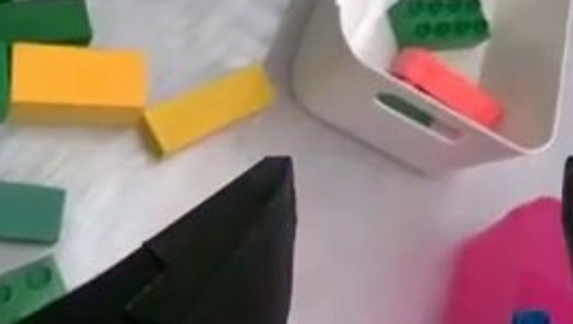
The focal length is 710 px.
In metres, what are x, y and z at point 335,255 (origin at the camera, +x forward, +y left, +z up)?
(0.401, -0.028, -0.050)

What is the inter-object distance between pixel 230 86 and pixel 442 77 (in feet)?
0.424

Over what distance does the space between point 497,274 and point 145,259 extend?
334 millimetres

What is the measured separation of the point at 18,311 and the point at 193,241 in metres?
0.260

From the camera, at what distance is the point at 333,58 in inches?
14.28

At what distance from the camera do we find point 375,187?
0.423 meters

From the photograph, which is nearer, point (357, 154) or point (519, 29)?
point (357, 154)

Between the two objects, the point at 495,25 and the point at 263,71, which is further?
the point at 495,25

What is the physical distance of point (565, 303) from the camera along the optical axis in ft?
1.481

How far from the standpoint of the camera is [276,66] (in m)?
0.418

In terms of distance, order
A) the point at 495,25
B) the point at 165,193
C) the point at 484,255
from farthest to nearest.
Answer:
the point at 495,25, the point at 484,255, the point at 165,193

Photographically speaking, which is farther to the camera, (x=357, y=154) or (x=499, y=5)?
(x=499, y=5)

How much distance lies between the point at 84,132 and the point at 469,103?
21.8cm

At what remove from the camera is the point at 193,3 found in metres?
0.407

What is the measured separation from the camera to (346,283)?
0.399 metres

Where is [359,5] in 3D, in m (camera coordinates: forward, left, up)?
(0.454, -0.048, 0.102)

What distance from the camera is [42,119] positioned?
1.137 ft

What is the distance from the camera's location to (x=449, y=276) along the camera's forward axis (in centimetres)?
42.7

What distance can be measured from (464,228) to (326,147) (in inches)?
4.04

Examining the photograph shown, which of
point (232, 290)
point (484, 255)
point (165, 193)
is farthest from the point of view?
point (484, 255)

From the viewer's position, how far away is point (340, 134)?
423 mm

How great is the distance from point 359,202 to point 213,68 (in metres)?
0.113

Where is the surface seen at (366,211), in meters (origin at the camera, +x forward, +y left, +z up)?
(0.416, -0.047, -0.028)
